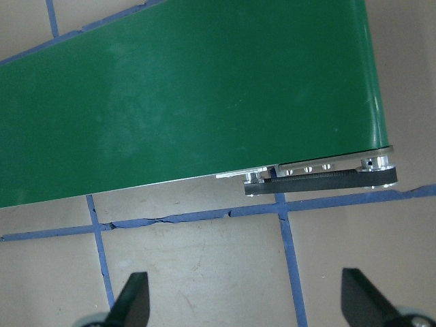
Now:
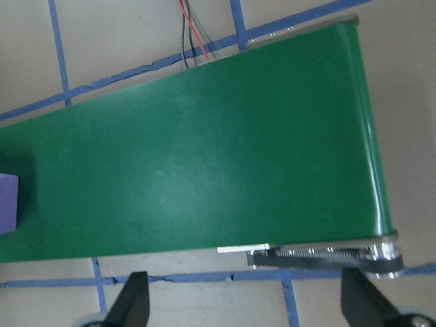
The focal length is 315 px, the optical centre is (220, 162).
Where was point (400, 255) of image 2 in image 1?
[394, 168]
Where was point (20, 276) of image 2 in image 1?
[16, 229]
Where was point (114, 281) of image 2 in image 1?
[112, 227]
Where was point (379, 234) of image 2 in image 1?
[375, 146]
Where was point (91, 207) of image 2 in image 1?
[87, 144]
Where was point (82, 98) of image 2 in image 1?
hidden
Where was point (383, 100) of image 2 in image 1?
[378, 26]
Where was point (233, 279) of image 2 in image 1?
[230, 216]
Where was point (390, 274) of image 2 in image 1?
[385, 185]
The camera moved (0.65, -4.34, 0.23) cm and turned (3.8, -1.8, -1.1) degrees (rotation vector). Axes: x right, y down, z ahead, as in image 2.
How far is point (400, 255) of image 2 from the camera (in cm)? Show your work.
Same point in image 1: (394, 168)
Lens distortion: small
Without the rotation = (394, 168) rotated by (-3.8, 1.8, 1.1) degrees = (408, 193)
Disparity in y = 193 - 255 = -62 px
Pixels from centre = 193 - 162 = 31 px
Depth = (focal length × move down - pixels from centre × move ahead) / disparity = (315 × (-4.34) - 31 × 0.23) / (-62) = (-1367.1 - 7.13) / (-62) = -1374.23 / (-62) = 22.2 cm
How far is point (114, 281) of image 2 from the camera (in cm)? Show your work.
Same point in image 1: (112, 227)
Lens distortion: small
Without the rotation = (112, 227) rotated by (-3.8, 1.8, 1.1) degrees = (120, 246)
Disparity in y = 246 - 281 = -35 px
Pixels from centre = 246 - 162 = 84 px
Depth = (focal length × move down - pixels from centre × move ahead) / disparity = (315 × (-4.34) - 84 × 0.23) / (-35) = (-1367.1 - 19.32) / (-35) = -1386.42 / (-35) = 39.6 cm
